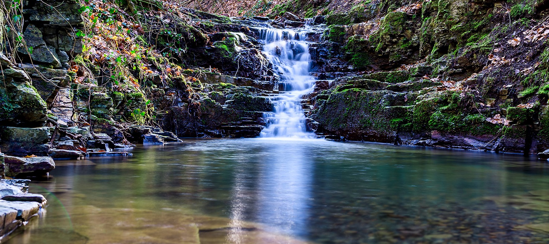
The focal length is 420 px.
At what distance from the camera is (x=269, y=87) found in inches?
595

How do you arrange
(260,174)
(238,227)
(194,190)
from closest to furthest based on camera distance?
1. (238,227)
2. (194,190)
3. (260,174)

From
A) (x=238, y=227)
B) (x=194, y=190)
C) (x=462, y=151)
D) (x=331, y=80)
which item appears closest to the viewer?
(x=238, y=227)

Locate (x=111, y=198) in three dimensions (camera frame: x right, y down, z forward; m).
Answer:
(-1.32, 0.62, 3.34)

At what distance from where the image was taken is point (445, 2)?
1311 centimetres

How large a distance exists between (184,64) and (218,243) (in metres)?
13.2

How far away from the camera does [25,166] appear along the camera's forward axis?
417 cm

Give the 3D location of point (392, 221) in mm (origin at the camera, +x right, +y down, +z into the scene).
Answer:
(797, 677, 2861)

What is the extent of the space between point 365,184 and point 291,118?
28.6 feet

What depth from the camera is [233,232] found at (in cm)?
249

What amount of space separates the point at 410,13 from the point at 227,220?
560 inches

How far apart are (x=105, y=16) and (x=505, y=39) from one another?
10130 mm

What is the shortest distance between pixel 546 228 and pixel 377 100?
8.88m

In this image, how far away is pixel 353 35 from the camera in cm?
1711

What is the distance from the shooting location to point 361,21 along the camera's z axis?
59.1 feet

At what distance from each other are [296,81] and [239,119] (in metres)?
3.21

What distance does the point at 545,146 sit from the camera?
8.31m

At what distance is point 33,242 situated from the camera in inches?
84.9

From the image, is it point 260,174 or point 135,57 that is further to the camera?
point 135,57

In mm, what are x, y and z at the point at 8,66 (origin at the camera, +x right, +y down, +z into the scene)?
(-3406, -715, 5220)

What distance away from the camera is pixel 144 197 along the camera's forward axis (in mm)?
3453

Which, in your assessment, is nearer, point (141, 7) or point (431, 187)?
point (431, 187)

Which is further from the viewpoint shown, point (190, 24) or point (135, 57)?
point (190, 24)
